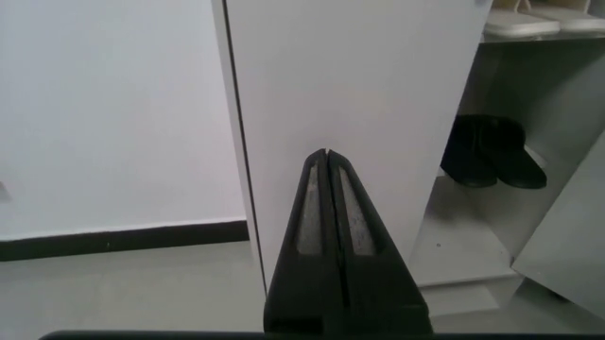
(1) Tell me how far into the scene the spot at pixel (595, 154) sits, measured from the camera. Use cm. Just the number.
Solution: 41.0
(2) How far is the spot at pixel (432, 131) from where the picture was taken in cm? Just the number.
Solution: 34.1
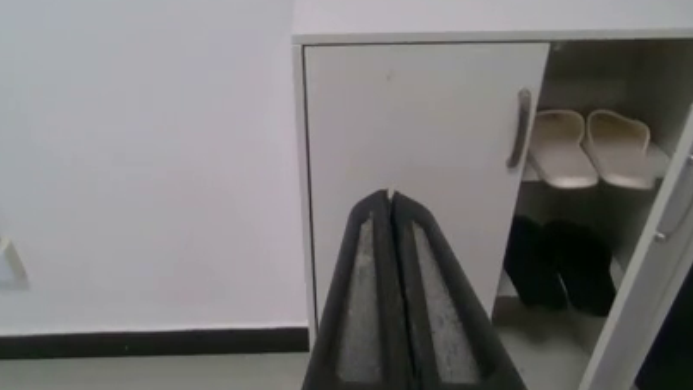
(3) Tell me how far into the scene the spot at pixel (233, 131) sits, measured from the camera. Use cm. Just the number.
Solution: 89.5
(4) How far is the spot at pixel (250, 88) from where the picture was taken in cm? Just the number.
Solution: 85.6
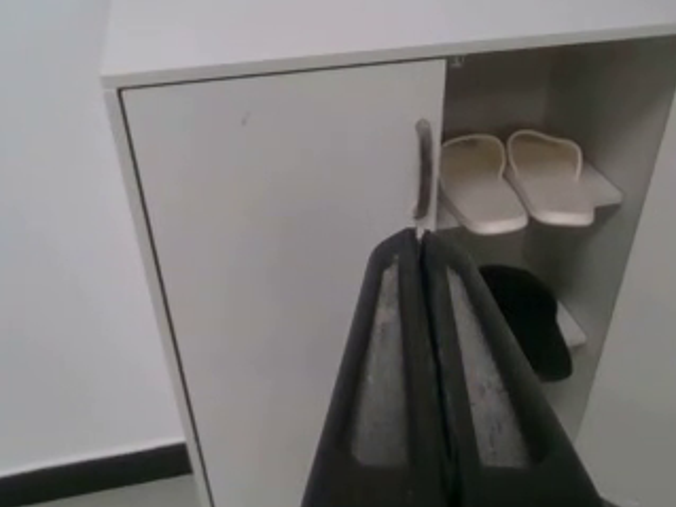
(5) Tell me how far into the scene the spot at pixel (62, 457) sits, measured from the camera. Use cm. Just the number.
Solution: 105.0
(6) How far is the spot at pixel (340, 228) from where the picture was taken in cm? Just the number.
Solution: 58.1
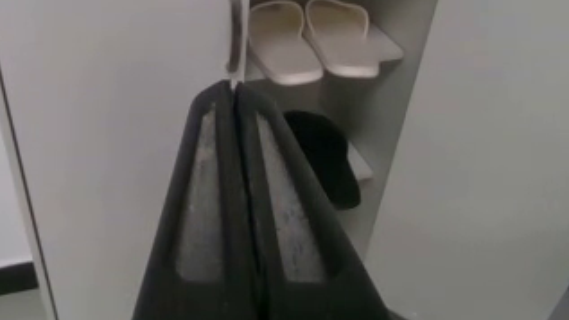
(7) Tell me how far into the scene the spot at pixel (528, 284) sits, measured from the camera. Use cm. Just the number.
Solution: 81.4
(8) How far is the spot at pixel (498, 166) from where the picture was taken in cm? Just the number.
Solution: 74.3
